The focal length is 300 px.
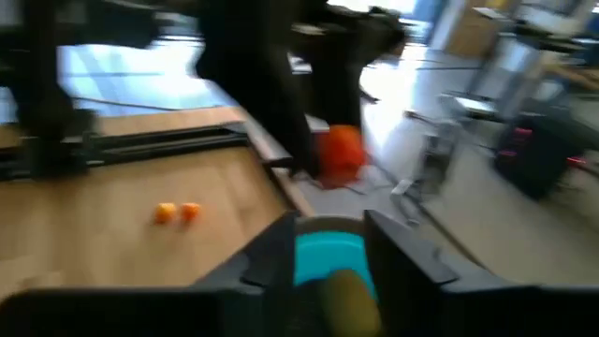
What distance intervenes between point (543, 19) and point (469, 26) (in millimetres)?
2623

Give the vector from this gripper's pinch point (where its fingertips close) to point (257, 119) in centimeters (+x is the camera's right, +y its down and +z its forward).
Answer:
(-3.3, -4.1, 3.2)

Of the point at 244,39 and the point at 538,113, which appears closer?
the point at 244,39

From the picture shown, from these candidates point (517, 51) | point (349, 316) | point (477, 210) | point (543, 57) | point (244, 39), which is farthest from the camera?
point (517, 51)

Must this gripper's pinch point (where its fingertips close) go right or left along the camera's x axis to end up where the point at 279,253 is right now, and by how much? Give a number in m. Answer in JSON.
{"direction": "left", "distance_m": 0.017}

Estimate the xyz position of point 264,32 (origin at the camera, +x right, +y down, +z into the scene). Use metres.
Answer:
(-0.016, -0.054, 0.120)

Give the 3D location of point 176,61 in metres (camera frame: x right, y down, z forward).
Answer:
(-1.292, -1.068, 3.013)

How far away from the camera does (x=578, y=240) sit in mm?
2087

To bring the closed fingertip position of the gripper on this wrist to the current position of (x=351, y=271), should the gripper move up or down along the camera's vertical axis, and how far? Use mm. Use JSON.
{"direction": "down", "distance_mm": 85}

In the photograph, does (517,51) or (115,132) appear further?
(517,51)

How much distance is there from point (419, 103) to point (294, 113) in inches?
141.16

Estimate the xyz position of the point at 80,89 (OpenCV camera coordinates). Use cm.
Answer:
(-171.4, -60.0, 228.5)

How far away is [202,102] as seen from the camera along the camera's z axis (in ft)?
8.19

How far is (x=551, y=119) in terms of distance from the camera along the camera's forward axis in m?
2.24

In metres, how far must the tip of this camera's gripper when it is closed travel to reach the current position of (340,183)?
0.03

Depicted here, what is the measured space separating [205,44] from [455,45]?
6.01m

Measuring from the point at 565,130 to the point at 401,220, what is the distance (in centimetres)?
144.1

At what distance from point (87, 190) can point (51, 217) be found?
70mm

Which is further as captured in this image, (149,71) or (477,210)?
(149,71)

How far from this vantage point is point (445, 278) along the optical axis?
0.197 ft

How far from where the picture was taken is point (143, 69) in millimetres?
2732

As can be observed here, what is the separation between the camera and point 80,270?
1.413 ft

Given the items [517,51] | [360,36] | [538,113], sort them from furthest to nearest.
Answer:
[517,51]
[538,113]
[360,36]

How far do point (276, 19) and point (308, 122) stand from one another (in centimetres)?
4.4

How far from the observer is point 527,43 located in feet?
8.66

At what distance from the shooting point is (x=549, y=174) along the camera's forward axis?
224.8cm

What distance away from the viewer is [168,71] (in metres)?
2.80
